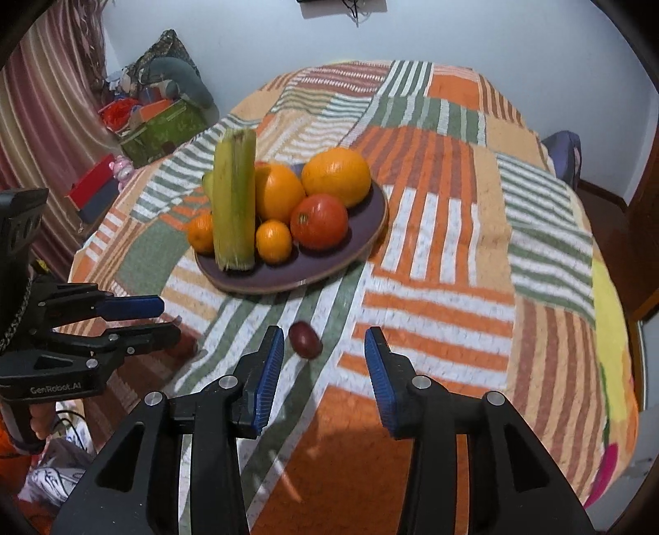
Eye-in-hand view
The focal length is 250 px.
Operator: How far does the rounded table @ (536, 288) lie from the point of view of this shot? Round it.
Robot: Depth: 16 centimetres.
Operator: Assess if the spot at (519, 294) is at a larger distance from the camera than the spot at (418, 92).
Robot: no
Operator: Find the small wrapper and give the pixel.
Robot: I can't find the small wrapper in this picture.
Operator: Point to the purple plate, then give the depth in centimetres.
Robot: (363, 247), 19 centimetres
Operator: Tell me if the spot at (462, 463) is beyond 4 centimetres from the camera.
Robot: yes
